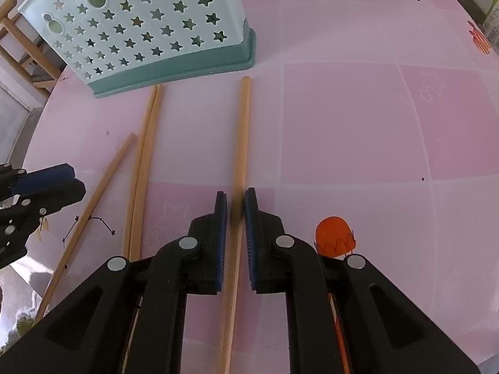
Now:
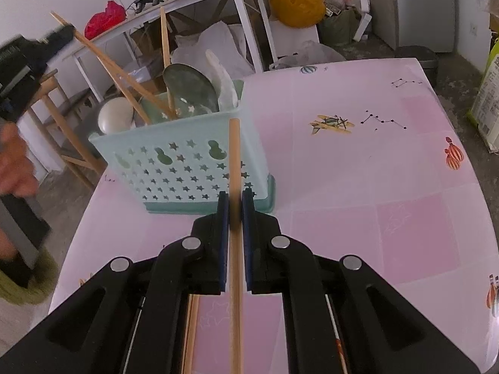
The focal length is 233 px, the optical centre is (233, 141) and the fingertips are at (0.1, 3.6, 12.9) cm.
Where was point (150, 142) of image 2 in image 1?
out of view
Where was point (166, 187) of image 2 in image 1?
[107, 48]
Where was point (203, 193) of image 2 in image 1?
[153, 46]
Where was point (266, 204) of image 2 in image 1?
[243, 54]
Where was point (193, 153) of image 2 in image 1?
out of view
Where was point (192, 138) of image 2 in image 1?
out of view
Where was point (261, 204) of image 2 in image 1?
[235, 51]
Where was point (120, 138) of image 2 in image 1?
out of view
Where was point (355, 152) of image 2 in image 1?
[361, 10]
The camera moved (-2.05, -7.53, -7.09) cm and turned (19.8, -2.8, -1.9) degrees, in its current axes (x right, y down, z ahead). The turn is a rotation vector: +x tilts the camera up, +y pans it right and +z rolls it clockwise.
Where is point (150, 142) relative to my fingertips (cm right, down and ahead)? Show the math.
Same point in image 1: out of view, so can't triangulate
Depth ≈ 21.3 cm
Right of the camera ≈ -7.9 cm
Down from the camera ≈ 0.0 cm
Offset = (right, down, depth) − fingertips = (-7.9, 0.0, 21.3) − (0.1, 3.6, 12.9) = (-8.0, -3.6, 8.4) cm
Between the fingers? no
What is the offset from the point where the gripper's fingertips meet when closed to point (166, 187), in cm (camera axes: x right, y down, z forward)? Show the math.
Same point in image 1: (107, 48)
Lens distortion: too large to triangulate
Depth ≈ 26.4 cm
Right of the camera ≈ -7.8 cm
Down from the camera ≈ 5.4 cm
Offset = (right, down, depth) − fingertips = (-7.8, 5.4, 26.4) − (0.1, 3.6, 12.9) = (-7.9, 1.8, 13.5) cm
Between the fingers? no
